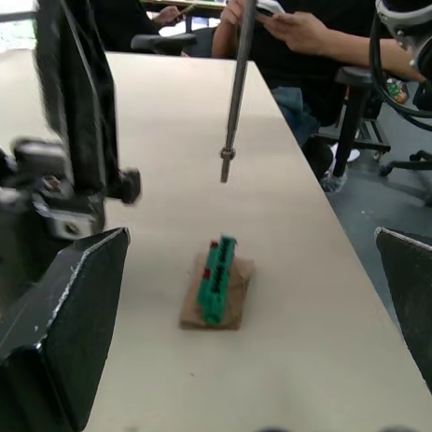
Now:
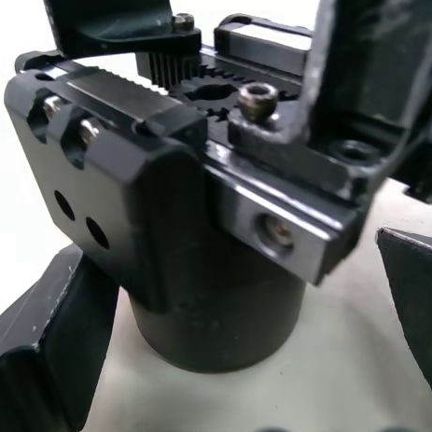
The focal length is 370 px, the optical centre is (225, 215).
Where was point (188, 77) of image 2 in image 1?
[5, 178]
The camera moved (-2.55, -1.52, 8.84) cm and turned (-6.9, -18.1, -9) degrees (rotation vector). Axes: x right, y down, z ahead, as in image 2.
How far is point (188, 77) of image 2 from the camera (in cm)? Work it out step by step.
Match in image 1: (5, 178)
Lens distortion: small
Without the rotation = (5, 178) rotated by (6.9, 18.1, 9) degrees = (149, 117)
Shift in y = 117 - 77 = 40 px
Pixels from centre = 117 - 215 = -98 px
Depth = (focal length * move down - pixels from centre * move ahead) / shift = (370 * (-1.52) - (-98) * 8.84) / 40 = (-562.4 - (-866.32)) / 40 = 303.92 / 40 = 7.6 cm
